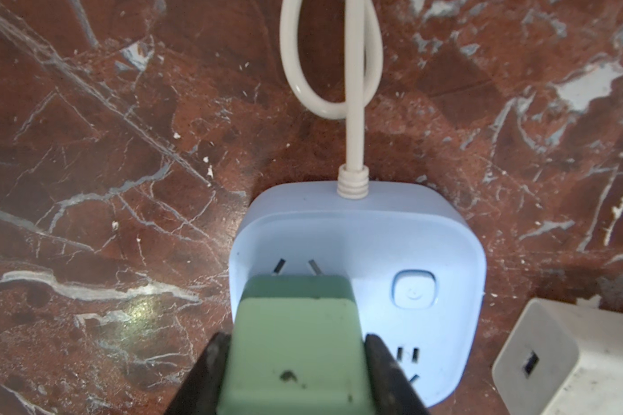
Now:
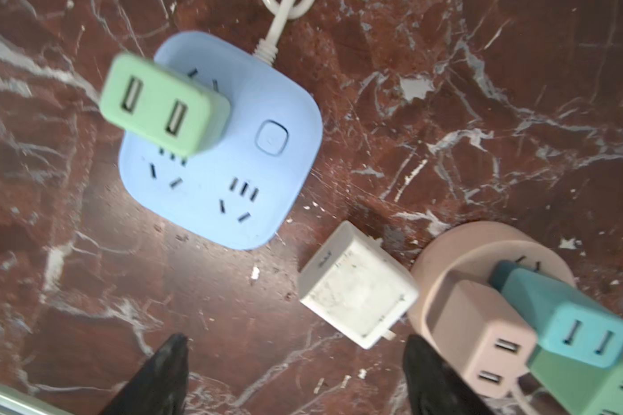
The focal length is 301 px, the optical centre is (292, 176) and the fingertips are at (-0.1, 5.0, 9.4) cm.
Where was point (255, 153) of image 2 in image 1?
[397, 314]
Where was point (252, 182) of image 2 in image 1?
[407, 344]
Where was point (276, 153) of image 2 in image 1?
[427, 305]
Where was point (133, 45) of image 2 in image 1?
[190, 230]
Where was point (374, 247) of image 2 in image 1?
[611, 337]
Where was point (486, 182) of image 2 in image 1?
out of view
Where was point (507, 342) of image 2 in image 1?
out of view
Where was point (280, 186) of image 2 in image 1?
[447, 335]
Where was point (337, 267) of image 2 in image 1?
[566, 390]
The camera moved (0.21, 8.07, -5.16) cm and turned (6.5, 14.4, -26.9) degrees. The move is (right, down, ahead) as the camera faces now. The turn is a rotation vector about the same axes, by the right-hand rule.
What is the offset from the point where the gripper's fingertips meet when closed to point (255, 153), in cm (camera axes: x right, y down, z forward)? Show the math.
Match in image 1: (397, 314)
Lens distortion: small
Corrected for the turn = (397, 314) rotated by (-6.5, -14.4, 26.9) degrees = (241, 369)
Disparity in y = 369 - 153 = 216 px
Pixels from centre = 369 - 176 = 193 px
Depth = (focal length · move down - pixels from centre · move ahead) / disparity = (301 · 8.07 - 193 · (-5.16)) / 216 = (2429.07 - (-995.88)) / 216 = 3424.95 / 216 = 15.9 cm
Right of the camera = (x - centre x) · depth / focal length = (255 - 292) · 15.9 / 301 = -2.0 cm
Down from the camera = (y - centre y) · depth / focal length = (153 - 176) · 15.9 / 301 = -1.2 cm
From the fingertips = (right, down, depth) - fingertips = (-2.0, -1.2, 15.9) - (-0.1, 5.0, 9.4) = (-1.9, -6.2, 6.5) cm
Between the fingers? no
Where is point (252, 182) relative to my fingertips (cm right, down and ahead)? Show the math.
Match in image 1: (407, 344)
Lens distortion: small
Corrected for the turn = (407, 344) rotated by (-6.5, -14.4, 26.9) degrees = (236, 404)
Disparity in y = 404 - 182 = 222 px
Pixels from centre = 404 - 176 = 228 px
Depth = (focal length · move down - pixels from centre · move ahead) / disparity = (301 · 8.07 - 228 · (-5.16)) / 222 = (2429.07 - (-1176.48)) / 222 = 3605.55 / 222 = 16.2 cm
Right of the camera = (x - centre x) · depth / focal length = (252 - 292) · 16.2 / 301 = -2.2 cm
Down from the camera = (y - centre y) · depth / focal length = (182 - 176) · 16.2 / 301 = 0.3 cm
From the fingertips = (right, down, depth) - fingertips = (-2.2, 0.3, 16.2) - (-0.1, 5.0, 9.4) = (-2.1, -4.7, 6.8) cm
Between the fingers? no
